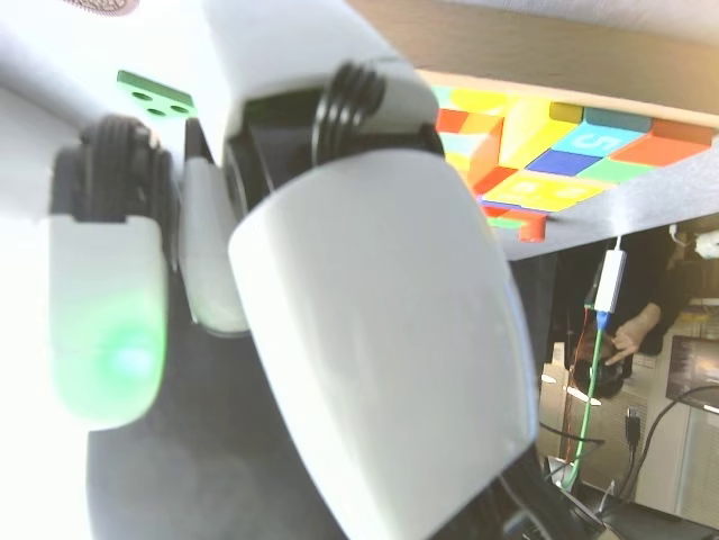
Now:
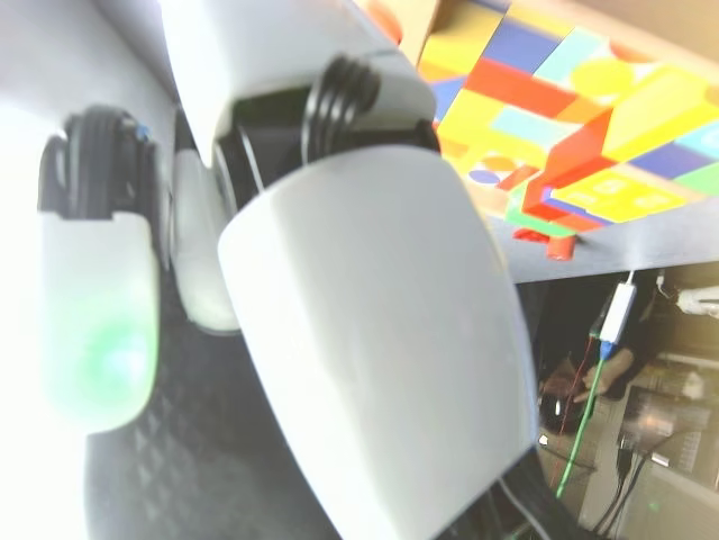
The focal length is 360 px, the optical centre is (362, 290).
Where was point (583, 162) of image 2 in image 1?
[489, 172]
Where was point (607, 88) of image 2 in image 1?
[489, 103]
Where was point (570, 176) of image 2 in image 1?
[485, 184]
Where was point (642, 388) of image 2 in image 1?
[684, 337]
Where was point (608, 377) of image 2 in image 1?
[637, 335]
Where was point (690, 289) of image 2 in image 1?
[707, 233]
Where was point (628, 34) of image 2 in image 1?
[452, 80]
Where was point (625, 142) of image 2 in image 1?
[511, 154]
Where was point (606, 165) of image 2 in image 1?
[509, 173]
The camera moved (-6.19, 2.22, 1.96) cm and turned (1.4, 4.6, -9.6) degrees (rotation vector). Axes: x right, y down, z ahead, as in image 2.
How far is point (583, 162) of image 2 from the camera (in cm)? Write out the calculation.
Match in image 1: (489, 172)
Lens distortion: too large to triangulate
Depth by eye ≈ 21.4 cm
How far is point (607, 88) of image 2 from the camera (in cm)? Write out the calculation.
Match in image 1: (489, 103)
Lens distortion: too large to triangulate
Depth by eye ≈ 18.5 cm
